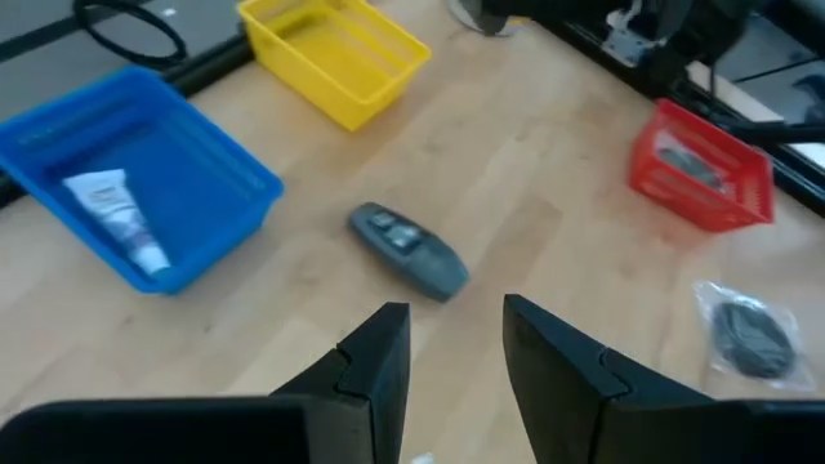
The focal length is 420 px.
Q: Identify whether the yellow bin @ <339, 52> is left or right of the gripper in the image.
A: Left
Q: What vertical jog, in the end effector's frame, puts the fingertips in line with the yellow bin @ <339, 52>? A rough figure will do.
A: 9cm up
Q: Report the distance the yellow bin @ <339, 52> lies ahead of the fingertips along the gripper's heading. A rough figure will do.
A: 40cm
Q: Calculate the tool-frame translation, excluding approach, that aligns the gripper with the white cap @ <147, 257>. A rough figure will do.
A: 20cm left, 6cm down
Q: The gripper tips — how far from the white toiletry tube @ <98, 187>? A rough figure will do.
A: 31cm
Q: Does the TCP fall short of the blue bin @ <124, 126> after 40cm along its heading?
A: No
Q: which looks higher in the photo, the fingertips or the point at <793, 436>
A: The fingertips
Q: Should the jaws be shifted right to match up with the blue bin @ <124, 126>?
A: No
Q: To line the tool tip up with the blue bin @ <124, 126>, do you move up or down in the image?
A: Up
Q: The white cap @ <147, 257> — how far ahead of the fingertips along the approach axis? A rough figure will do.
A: 17cm
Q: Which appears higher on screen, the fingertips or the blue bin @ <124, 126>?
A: The blue bin @ <124, 126>
